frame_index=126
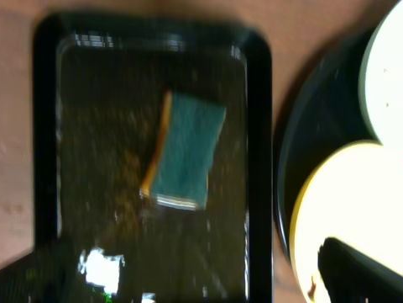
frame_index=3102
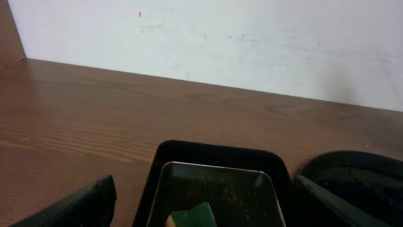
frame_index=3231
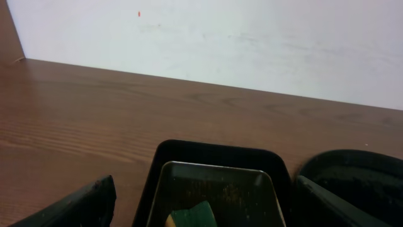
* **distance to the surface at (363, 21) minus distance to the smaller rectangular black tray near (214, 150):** 17.6 cm
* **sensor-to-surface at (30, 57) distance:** 60.6 cm
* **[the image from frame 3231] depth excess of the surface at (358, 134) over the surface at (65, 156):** 16.8 cm
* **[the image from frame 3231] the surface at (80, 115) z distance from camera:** 40.8 cm
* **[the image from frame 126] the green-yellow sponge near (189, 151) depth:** 22.9 cm
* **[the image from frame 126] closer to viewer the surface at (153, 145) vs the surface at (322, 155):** the surface at (153, 145)
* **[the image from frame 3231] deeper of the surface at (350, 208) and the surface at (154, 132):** the surface at (154, 132)
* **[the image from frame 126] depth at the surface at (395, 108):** 29.9 cm
